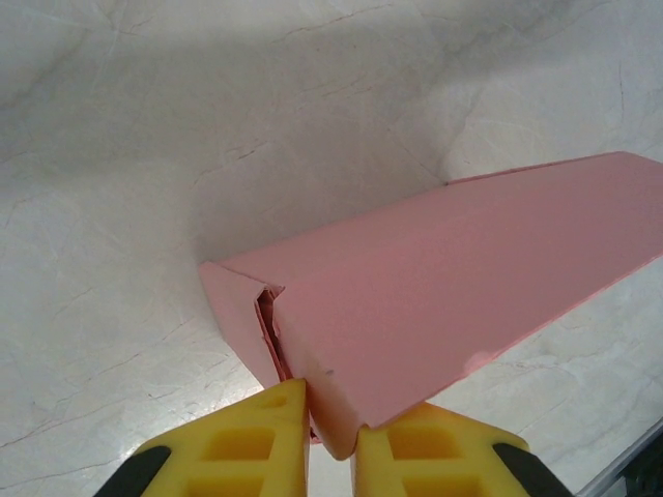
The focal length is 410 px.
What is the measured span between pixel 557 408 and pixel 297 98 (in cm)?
30.2

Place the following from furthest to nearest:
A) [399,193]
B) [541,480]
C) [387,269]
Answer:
[399,193], [387,269], [541,480]

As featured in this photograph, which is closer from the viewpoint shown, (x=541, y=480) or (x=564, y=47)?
(x=541, y=480)

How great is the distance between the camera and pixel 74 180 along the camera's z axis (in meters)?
0.160

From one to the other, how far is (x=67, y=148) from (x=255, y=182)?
7.7cm

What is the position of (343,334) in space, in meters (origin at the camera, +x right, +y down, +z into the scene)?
(0.004, 0.018, 0.085)

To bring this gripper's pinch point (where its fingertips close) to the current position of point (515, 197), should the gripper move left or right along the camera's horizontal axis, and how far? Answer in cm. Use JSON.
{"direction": "right", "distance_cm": 6.1}

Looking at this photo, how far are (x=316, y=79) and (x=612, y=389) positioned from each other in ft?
1.174

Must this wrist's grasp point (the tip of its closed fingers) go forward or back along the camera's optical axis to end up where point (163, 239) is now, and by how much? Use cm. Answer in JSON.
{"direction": "forward", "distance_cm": 8.4}

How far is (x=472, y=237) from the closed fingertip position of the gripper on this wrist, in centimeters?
5.9

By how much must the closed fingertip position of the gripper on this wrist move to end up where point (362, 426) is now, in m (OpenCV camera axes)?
(0.005, -0.005, -0.023)

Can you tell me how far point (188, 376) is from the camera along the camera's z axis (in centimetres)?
18.8

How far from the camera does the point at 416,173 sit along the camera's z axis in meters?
0.233

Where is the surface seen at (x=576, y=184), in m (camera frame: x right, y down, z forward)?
(0.086, -0.022, 0.138)

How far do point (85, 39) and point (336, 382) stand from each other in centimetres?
16.5

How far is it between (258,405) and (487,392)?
246 millimetres

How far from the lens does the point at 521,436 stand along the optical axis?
11.79 inches

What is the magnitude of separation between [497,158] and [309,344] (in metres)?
0.223

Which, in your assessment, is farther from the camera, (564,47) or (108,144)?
(564,47)

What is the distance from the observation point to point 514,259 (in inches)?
4.10

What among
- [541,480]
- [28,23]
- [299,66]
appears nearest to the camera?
[541,480]

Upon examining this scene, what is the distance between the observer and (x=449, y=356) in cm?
7.8

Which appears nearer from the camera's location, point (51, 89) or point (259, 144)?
point (51, 89)

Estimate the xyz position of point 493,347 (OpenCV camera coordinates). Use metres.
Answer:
(0.033, 0.019, 0.081)

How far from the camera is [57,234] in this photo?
0.524ft

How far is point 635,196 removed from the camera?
0.425 feet

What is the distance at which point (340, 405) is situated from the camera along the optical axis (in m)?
0.075
